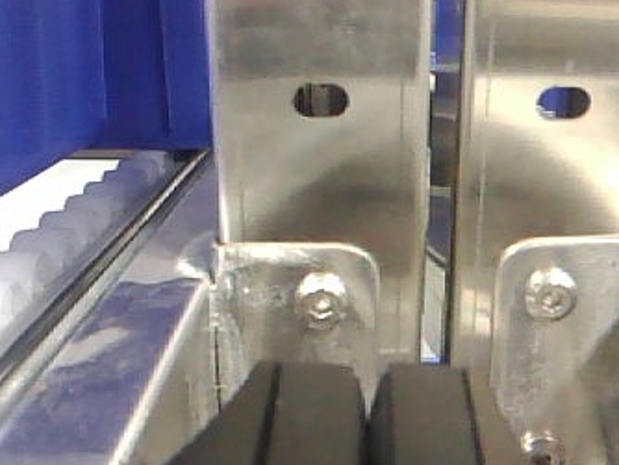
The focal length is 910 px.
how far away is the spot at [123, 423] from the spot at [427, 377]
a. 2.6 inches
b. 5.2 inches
a. 2.6 inches
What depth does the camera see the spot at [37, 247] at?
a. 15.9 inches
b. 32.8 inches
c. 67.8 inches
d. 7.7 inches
a. 15.9 inches
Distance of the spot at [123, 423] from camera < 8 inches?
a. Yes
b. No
a. Yes
